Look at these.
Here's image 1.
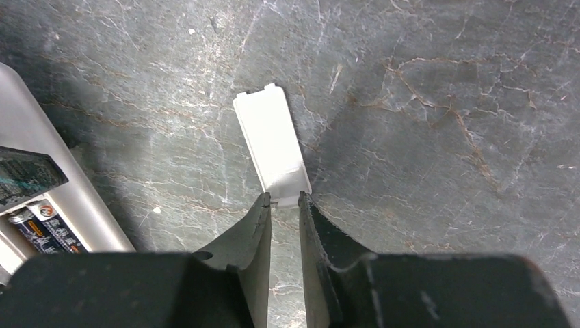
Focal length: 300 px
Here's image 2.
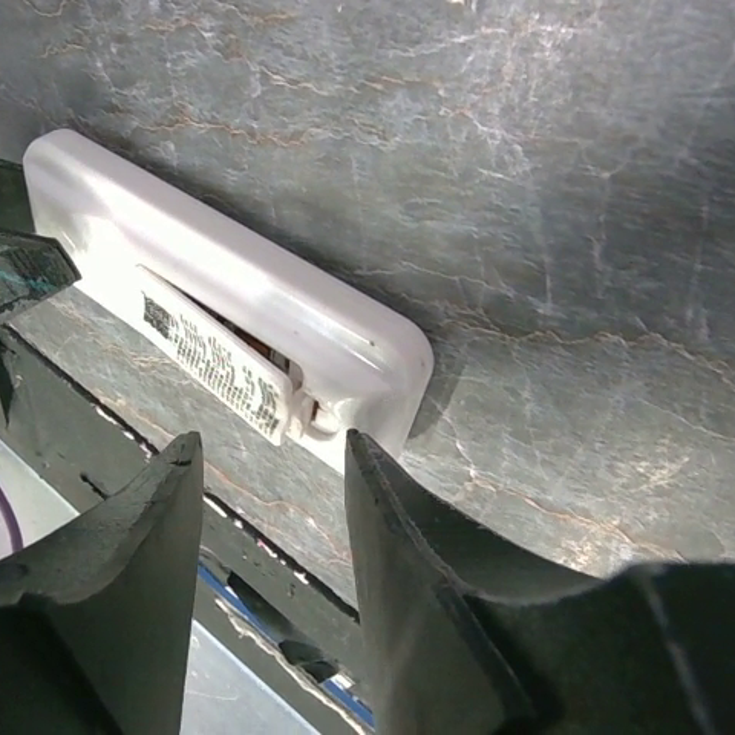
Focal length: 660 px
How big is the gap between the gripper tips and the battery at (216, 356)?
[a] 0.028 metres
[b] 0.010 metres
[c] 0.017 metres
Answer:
a
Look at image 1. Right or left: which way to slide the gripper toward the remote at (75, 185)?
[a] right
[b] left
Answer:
b
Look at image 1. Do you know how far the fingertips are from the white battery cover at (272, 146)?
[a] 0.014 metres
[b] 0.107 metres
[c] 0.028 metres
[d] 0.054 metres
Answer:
c
